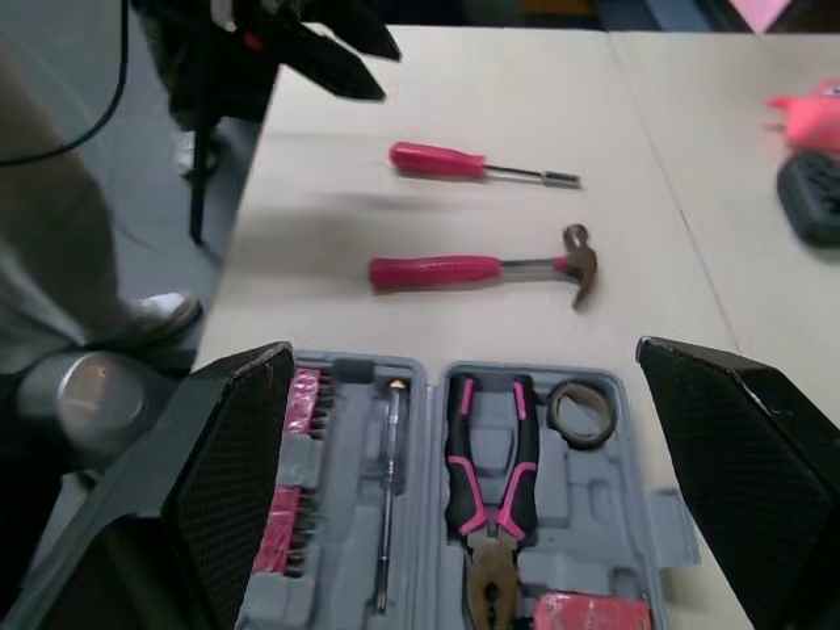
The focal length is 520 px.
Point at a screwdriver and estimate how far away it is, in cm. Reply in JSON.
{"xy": [412, 158], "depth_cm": 46.0}
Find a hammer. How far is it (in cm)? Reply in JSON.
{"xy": [579, 265], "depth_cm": 39.5}
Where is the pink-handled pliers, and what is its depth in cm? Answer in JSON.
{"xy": [491, 578], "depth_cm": 26.6}
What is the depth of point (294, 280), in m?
0.400
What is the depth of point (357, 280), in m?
0.401
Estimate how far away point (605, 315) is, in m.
0.384
